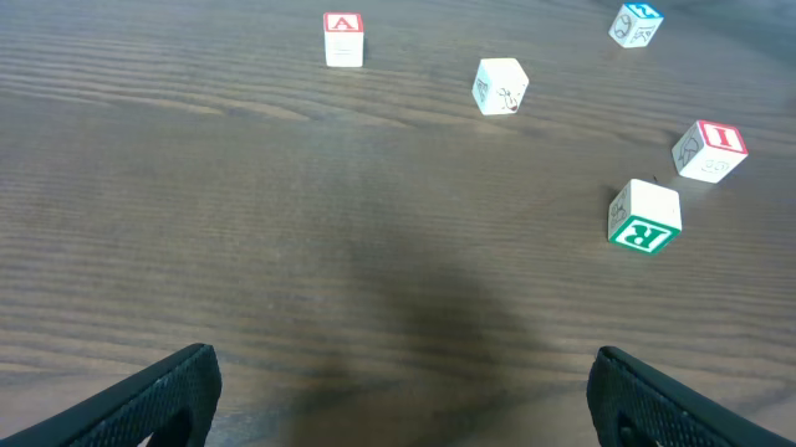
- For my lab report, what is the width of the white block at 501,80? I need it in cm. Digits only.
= 4.0
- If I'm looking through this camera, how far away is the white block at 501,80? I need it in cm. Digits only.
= 29.6
